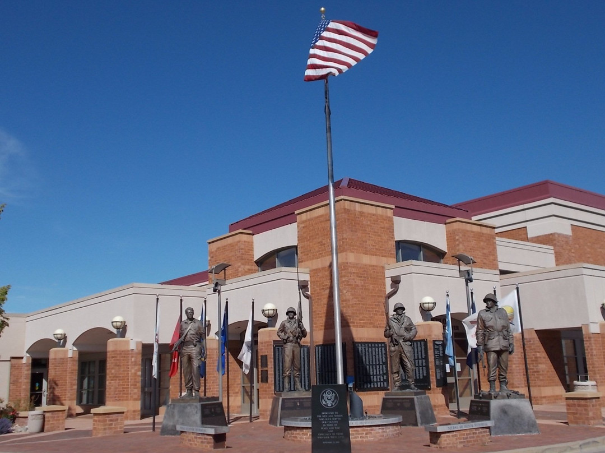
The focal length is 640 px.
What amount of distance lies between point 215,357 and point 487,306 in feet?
40.2

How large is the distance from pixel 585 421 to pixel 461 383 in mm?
8521

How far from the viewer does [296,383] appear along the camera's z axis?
18.4m

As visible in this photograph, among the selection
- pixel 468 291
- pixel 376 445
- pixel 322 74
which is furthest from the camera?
pixel 468 291

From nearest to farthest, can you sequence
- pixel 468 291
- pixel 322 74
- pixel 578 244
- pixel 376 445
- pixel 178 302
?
pixel 376 445
pixel 322 74
pixel 468 291
pixel 178 302
pixel 578 244

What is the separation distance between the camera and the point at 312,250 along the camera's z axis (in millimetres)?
23297

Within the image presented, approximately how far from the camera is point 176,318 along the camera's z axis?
24.6m

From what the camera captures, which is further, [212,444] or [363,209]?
[363,209]

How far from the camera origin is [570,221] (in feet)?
100

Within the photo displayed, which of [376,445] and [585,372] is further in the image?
[585,372]

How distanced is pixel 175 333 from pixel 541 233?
19.2 m

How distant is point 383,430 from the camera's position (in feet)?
45.4

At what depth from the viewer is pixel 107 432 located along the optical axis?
17078 mm

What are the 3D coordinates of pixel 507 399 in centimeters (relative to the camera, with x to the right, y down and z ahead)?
(460, 387, 1441)

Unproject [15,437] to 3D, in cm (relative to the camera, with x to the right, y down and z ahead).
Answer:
(-799, 586, 1794)

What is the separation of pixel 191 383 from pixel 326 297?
680 centimetres

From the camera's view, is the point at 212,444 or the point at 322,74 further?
the point at 322,74

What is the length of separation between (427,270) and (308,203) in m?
6.27

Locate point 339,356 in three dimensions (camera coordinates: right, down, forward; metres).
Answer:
(0.82, 2.90, 14.39)

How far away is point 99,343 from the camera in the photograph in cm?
2867

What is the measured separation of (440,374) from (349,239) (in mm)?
5342

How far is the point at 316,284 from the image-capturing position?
2270cm

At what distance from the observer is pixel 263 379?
21.2 metres
